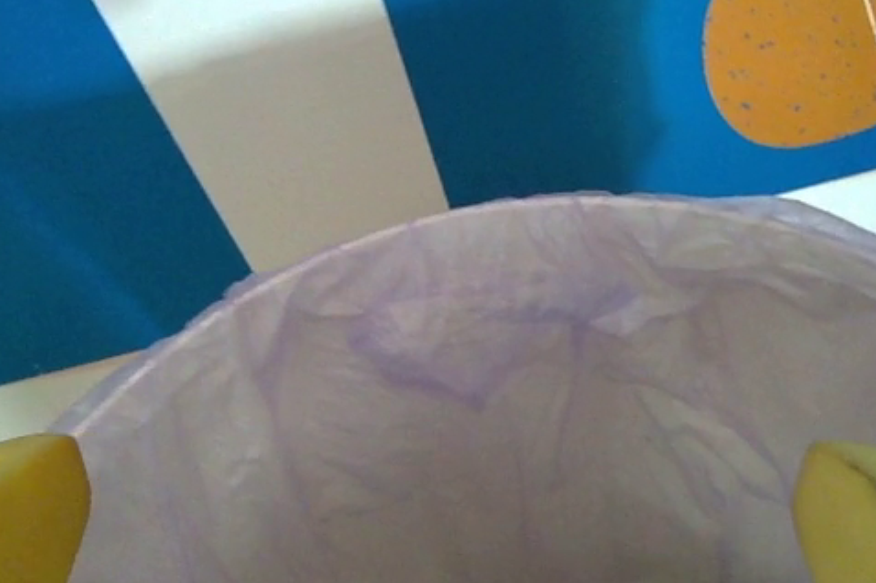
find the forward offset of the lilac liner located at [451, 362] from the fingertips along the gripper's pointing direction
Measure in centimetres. Approx. 11.6 cm
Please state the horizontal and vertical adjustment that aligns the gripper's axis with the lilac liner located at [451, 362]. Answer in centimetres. Right: 0.4 cm / down: 7.3 cm
